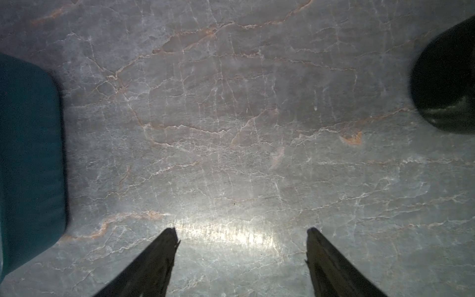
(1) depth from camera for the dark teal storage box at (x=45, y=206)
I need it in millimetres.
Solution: 196 mm
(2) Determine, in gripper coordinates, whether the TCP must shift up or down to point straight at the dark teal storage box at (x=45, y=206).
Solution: down
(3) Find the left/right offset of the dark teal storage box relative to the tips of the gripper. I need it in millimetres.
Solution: left by 228 mm
